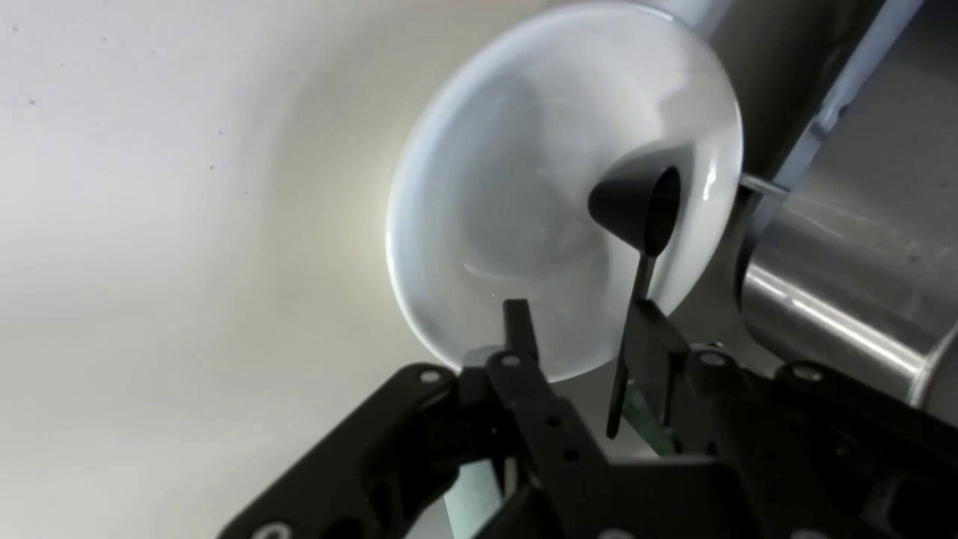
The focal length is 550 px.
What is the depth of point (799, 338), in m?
0.201
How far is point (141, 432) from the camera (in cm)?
19.8
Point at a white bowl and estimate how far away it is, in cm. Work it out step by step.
Pixel: (596, 87)
Edges: (406, 317), (720, 65)
Span in the image = sqrt((720 - 406)^2 + (317 - 65)^2) = 403 px
Physical span: about 13.8 cm
Depth = focal length * physical span / span in the image = 550 * 13.8 / 403 = 18.8 cm
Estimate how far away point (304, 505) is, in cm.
8.4
